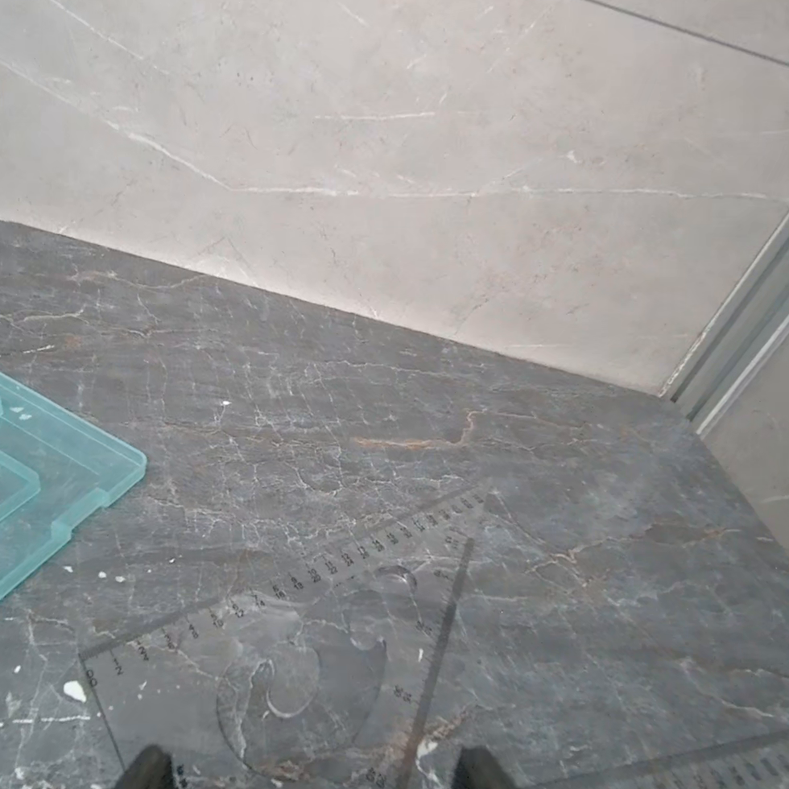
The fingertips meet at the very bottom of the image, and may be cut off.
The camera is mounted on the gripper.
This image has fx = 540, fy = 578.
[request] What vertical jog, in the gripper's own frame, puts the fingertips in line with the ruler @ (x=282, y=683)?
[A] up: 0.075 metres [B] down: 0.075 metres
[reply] B
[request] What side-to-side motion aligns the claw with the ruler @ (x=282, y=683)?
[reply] left: 0.016 metres
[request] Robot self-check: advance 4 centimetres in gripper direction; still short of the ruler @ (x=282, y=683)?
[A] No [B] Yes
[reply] B
